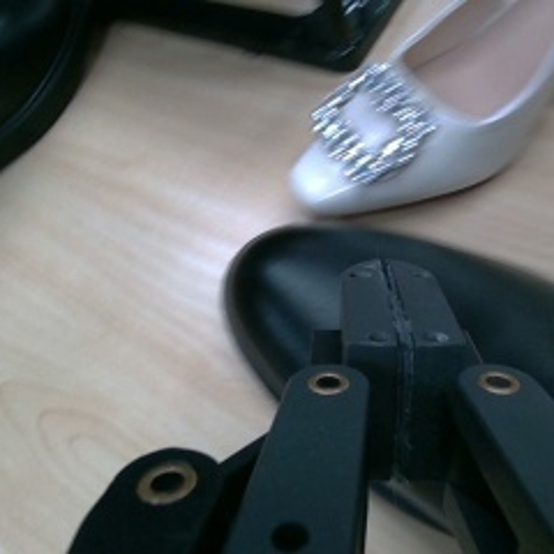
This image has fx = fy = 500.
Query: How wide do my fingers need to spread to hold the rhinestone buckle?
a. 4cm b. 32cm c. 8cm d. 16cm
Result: a.
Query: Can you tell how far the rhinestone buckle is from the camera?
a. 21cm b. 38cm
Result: a.
